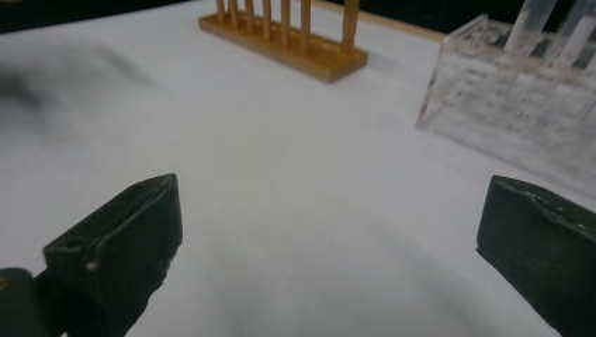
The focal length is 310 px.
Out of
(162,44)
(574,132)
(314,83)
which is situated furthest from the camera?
(162,44)

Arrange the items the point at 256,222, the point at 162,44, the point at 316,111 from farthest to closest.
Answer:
the point at 162,44
the point at 316,111
the point at 256,222

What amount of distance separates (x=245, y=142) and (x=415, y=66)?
230mm

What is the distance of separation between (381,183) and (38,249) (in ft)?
0.670

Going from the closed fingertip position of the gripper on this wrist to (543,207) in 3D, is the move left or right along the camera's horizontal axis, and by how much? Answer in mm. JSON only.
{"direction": "right", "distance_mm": 48}

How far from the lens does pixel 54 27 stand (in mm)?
434

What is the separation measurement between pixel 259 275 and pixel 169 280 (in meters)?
0.045

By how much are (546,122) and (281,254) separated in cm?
19.9

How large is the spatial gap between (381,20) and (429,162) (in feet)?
1.340

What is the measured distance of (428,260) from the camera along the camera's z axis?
0.165 metres

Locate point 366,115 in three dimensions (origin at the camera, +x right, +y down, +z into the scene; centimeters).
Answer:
(6.1, -4.6, 27.1)

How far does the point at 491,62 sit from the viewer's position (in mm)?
199

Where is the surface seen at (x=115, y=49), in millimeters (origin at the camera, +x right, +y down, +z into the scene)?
(-225, -146, 375)

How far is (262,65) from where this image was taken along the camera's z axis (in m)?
0.348

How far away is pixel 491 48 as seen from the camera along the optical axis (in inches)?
8.10

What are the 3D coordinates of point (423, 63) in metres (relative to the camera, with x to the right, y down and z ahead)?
(0.147, -0.122, 0.355)

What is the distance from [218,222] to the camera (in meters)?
0.180

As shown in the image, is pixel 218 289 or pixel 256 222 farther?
pixel 256 222

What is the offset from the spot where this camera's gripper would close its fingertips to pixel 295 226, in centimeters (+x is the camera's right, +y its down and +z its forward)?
(-1.0, 2.8, 6.7)

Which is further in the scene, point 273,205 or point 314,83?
point 314,83

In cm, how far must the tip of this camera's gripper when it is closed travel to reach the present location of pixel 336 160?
11.5

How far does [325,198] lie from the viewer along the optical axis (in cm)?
19.7

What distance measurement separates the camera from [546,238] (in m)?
0.068

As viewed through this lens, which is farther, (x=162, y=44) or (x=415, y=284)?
(x=162, y=44)

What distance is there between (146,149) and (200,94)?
0.289ft

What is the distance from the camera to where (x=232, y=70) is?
33.4cm

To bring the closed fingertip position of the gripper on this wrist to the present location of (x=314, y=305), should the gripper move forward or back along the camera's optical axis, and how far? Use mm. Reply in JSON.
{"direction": "forward", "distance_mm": 32}
